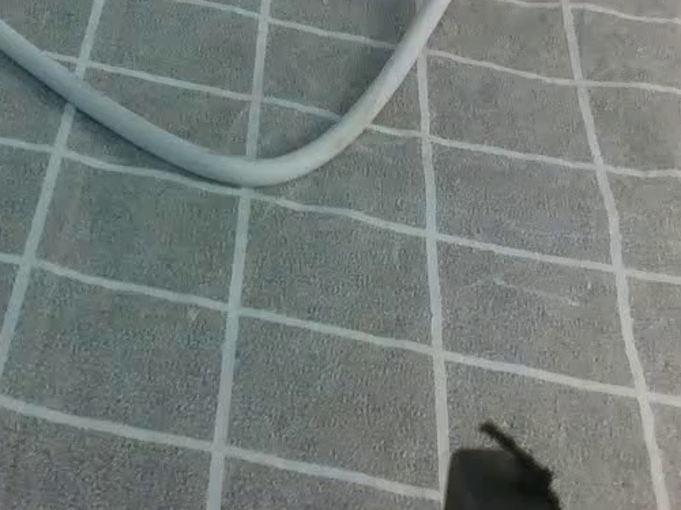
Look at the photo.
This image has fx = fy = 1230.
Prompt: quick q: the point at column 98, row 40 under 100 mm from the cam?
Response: No

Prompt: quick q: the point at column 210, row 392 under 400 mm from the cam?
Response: Yes

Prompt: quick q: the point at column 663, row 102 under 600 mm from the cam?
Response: Yes

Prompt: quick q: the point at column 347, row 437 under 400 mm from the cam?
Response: Yes

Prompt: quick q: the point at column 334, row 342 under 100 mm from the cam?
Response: No

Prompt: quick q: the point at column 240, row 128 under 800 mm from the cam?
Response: Yes

